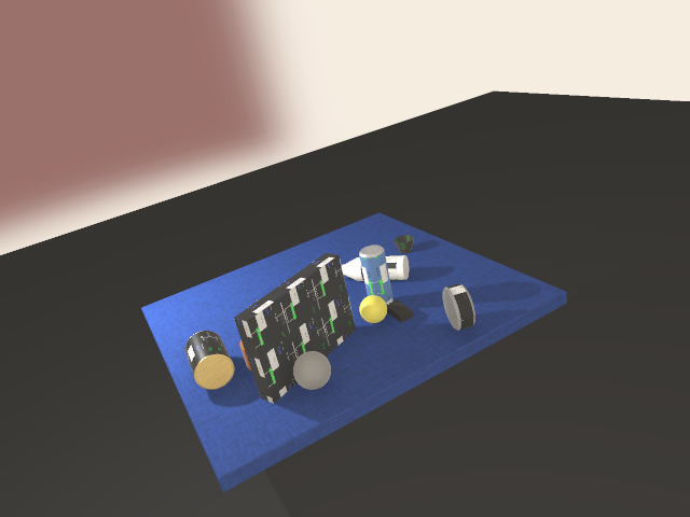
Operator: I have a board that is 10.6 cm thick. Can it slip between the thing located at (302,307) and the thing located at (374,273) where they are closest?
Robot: no
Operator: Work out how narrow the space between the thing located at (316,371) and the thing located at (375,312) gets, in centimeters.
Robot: 15.3 cm
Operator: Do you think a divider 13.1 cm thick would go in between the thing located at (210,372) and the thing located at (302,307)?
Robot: no
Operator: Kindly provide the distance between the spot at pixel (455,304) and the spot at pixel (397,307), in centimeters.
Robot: 16.0 cm
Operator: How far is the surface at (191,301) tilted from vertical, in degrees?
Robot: 90 degrees
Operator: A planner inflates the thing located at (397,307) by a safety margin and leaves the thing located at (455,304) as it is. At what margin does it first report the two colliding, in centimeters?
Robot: 6.8 cm
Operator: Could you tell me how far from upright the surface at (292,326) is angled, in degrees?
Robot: 0 degrees
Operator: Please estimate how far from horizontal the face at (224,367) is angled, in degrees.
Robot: 90 degrees
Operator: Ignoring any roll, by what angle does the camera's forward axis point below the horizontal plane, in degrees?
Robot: 25 degrees
